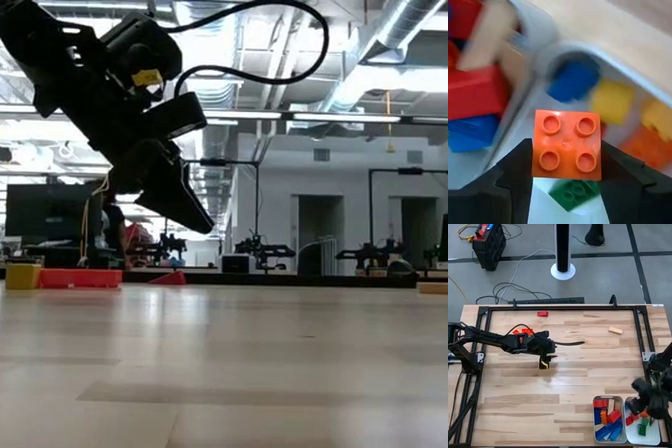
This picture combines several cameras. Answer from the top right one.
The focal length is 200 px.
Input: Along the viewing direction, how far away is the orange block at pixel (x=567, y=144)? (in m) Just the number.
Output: 0.091
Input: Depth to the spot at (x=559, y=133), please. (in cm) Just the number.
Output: 9.3
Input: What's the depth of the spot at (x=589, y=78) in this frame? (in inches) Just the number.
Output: 6.0
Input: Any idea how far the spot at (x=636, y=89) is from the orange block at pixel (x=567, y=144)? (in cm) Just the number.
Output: 10.0
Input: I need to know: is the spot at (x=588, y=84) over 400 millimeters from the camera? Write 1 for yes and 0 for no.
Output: 0
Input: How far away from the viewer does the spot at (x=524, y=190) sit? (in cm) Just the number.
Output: 8.3
